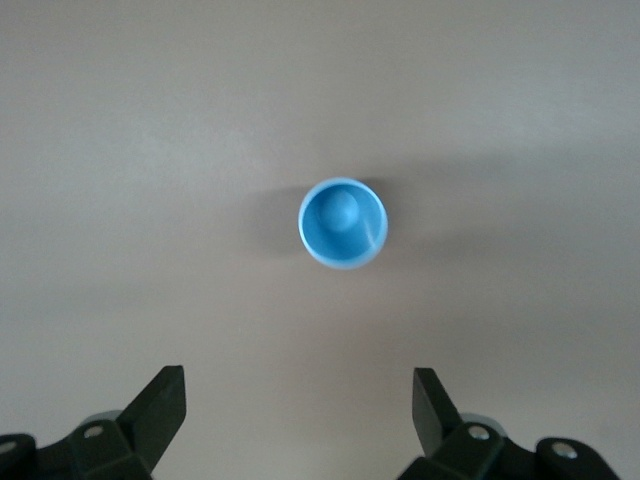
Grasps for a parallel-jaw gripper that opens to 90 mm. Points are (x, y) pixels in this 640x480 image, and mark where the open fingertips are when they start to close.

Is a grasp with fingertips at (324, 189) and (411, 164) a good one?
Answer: No

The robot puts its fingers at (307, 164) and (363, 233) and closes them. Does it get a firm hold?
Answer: No

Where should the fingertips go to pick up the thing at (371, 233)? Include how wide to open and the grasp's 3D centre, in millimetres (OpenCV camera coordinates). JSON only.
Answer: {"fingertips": [[297, 235], [364, 176]], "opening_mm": 90, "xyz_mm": [7, -38, 389]}

